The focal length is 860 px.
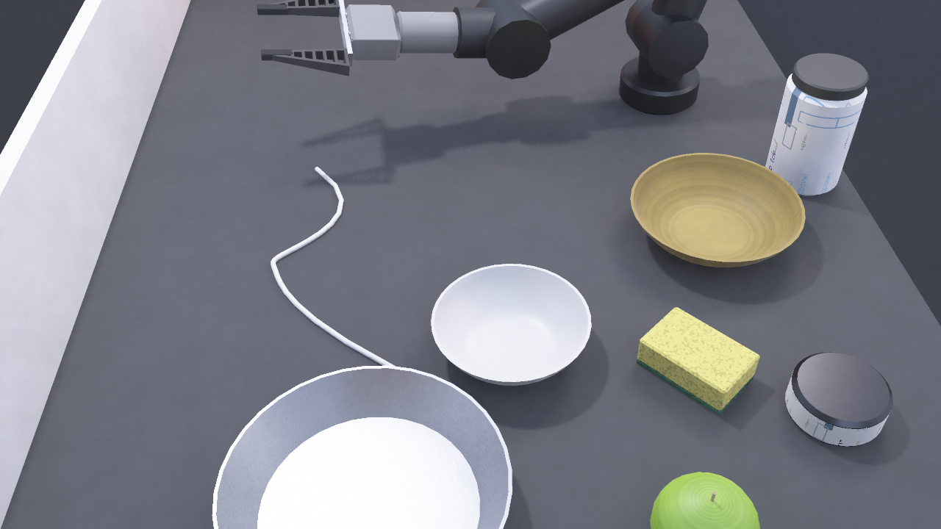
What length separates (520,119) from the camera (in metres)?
1.137

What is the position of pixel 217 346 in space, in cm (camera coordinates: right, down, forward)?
(-25.4, 8.2, 86.5)

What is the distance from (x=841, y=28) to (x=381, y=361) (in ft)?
9.280

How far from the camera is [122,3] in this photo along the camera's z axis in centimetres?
109.9

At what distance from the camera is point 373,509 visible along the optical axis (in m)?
0.723

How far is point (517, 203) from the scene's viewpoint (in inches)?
39.81

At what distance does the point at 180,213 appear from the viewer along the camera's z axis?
1.018m

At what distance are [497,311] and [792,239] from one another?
31.2 centimetres

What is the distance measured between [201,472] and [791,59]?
271.6cm

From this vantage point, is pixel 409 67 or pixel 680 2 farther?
pixel 409 67

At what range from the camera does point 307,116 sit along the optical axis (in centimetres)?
115.8

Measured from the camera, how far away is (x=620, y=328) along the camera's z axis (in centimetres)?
86.6

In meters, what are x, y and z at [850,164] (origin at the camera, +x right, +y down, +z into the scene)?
(1.110, -0.291, 2.524)

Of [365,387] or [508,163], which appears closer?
[365,387]

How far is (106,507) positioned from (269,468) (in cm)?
14.0

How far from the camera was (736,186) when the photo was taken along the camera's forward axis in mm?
991

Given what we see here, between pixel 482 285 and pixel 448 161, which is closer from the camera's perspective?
pixel 482 285
